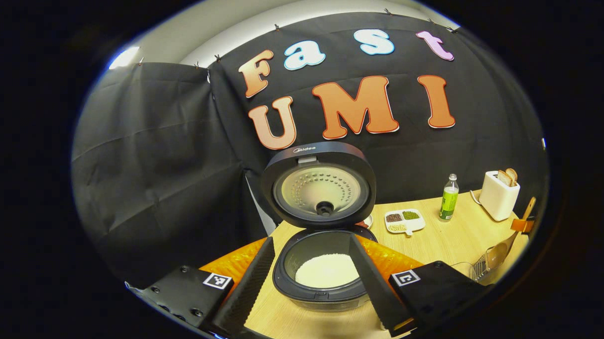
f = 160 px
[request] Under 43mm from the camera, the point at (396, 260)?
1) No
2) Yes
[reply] 1) No
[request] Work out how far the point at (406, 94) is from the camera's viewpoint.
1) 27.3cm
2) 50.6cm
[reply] 2) 50.6cm
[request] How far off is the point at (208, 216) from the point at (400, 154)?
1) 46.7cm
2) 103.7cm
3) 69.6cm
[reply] 2) 103.7cm
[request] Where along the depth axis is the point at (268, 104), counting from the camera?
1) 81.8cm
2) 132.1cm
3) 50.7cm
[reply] 1) 81.8cm
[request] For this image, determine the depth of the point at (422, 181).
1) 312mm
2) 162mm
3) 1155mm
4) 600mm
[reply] 4) 600mm
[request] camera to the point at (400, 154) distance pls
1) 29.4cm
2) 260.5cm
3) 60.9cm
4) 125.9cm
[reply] 3) 60.9cm
